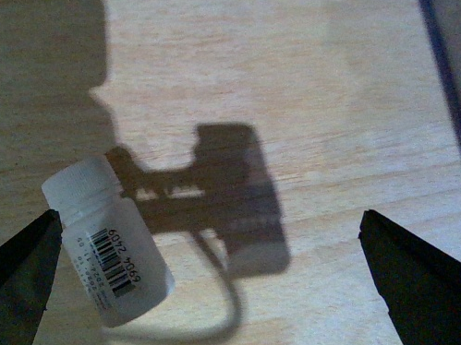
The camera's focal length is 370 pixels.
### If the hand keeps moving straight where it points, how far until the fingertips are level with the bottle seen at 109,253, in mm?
8

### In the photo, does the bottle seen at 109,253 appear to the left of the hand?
yes

